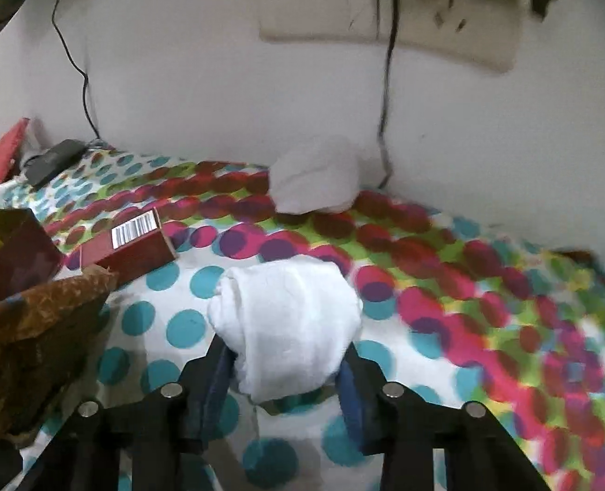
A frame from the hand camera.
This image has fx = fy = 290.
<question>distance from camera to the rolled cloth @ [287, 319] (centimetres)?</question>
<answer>Approx. 9.5 cm.</answer>
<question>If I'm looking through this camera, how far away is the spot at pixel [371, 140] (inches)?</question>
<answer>Approx. 7.7 in.</answer>
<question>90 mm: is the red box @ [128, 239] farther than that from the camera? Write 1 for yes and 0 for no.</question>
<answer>1</answer>
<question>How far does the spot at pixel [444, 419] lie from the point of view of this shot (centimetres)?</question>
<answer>Approx. 6.6 cm.</answer>
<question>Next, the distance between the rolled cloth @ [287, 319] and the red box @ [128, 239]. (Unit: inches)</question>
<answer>Approx. 4.6 in.</answer>
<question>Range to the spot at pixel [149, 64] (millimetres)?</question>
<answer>Approx. 212 mm.</answer>
